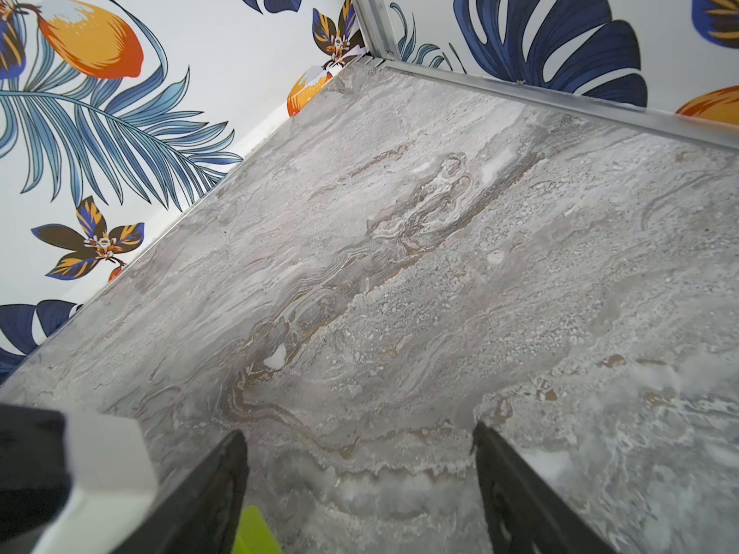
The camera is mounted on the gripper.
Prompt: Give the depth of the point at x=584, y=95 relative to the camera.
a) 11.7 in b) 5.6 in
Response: a)

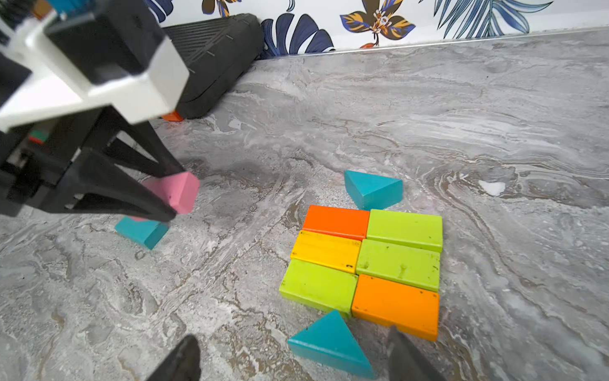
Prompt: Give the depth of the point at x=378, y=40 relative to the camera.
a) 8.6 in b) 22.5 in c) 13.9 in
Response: b)

